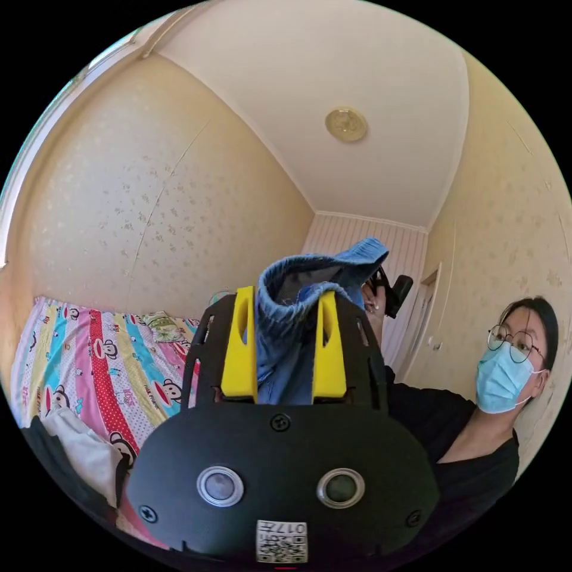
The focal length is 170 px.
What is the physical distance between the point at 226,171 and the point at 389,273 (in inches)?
101.43

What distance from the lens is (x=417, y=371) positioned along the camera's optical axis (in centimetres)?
112.1

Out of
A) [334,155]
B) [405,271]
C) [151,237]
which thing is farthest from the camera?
[405,271]

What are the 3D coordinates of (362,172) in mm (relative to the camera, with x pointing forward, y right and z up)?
(1634, 926, 1461)

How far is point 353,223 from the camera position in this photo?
2640 mm

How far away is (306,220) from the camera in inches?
111.09

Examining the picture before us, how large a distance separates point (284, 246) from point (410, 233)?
2.081m

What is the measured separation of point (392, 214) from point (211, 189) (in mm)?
2548

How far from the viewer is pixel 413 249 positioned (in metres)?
2.176

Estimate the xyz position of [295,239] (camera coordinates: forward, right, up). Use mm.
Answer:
(2726, 137, 868)

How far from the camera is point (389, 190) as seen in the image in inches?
67.79

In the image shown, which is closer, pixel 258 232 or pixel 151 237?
pixel 151 237

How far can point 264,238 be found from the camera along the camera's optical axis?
216.8cm

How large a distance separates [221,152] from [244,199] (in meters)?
0.590

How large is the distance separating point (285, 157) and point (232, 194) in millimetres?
935

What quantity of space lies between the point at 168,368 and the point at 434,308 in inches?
88.39

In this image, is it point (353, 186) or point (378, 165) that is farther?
point (353, 186)

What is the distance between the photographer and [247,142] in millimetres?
1432

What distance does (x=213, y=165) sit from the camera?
50.21 inches

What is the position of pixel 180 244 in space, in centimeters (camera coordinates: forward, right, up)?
(133.5, -98.0, 43.6)

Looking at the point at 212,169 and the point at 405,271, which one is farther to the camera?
the point at 405,271

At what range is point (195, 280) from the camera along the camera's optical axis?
1570mm

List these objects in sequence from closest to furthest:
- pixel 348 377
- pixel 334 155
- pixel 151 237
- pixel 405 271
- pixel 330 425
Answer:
pixel 330 425
pixel 348 377
pixel 151 237
pixel 334 155
pixel 405 271
